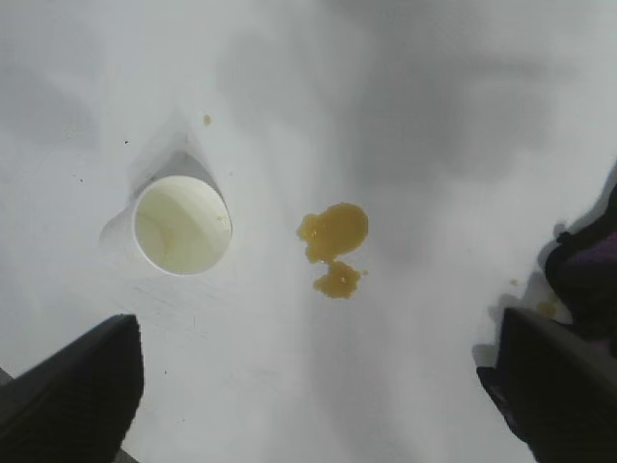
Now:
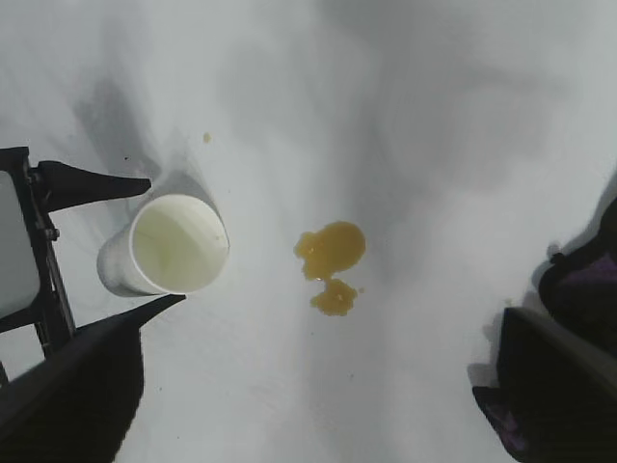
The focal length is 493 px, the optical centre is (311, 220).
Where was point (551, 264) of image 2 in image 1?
[558, 244]
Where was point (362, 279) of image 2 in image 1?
[366, 261]
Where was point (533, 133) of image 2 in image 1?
[540, 110]
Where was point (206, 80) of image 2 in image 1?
[207, 60]
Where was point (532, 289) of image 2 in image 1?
[538, 270]
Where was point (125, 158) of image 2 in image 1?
[126, 142]
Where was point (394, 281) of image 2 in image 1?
[398, 262]
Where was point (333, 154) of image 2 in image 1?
[335, 135]
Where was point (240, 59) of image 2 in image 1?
[241, 38]
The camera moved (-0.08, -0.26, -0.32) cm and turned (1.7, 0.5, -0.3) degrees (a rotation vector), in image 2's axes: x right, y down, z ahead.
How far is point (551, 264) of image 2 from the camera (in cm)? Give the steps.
Match in image 1: (558, 244)
Lens distortion: small
Without the rotation = (558, 244) rotated by (-1.7, -0.5, 0.3) degrees = (553, 260)
Disparity in y = 260 - 264 = -4 px, too small to triangulate
Depth ≈ 24.4 cm
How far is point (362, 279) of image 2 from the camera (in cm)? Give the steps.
Match in image 1: (366, 261)
Lens distortion: small
Without the rotation = (366, 261) rotated by (-1.7, -0.5, 0.3) degrees = (362, 276)
Disparity in y = 276 - 279 = -3 px, too small to triangulate
Depth ≈ 30.2 cm
